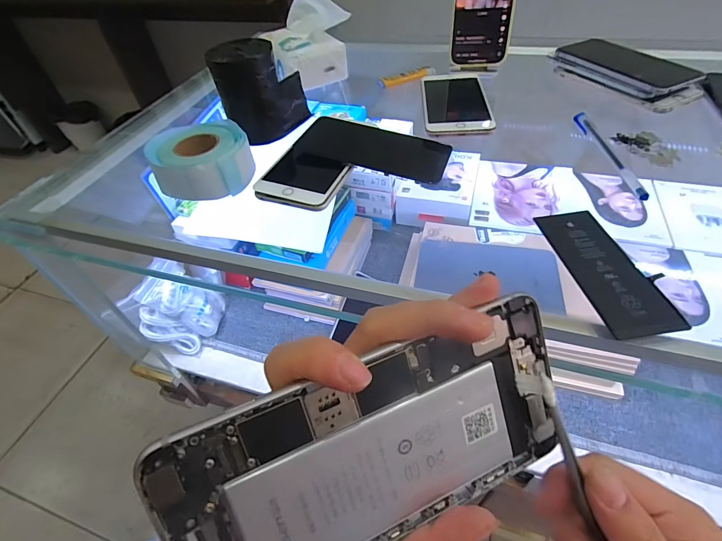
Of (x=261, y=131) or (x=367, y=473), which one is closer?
(x=367, y=473)

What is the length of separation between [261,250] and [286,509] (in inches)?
18.61

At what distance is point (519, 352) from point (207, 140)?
346 millimetres

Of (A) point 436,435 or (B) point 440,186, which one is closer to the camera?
(A) point 436,435

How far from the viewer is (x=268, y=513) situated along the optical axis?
12.8 centimetres

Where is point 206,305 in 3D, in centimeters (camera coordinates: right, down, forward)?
(-23.7, 5.4, 56.5)

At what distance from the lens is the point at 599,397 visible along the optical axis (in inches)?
18.71

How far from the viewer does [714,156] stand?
34.4 cm

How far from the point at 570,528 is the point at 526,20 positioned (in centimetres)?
163.5

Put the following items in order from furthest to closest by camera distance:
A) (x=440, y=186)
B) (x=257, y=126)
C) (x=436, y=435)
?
(x=440, y=186) → (x=257, y=126) → (x=436, y=435)

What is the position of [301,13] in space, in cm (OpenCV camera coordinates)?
(-8.6, -37.4, 53.4)

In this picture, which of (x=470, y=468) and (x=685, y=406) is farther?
(x=685, y=406)

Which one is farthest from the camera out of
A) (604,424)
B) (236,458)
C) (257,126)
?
(604,424)

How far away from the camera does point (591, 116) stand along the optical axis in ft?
2.715

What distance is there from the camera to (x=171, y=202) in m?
0.576

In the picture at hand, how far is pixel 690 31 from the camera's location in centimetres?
148.8

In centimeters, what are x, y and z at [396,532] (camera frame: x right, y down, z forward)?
(1.4, 10.4, 14.6)

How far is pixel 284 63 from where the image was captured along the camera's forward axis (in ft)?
1.630

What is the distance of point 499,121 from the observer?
0.912 m

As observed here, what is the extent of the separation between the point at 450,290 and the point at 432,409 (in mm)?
400

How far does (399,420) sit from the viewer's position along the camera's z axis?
14.3 cm

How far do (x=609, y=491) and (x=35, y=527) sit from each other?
166.8cm

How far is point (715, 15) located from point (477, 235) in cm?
167.3
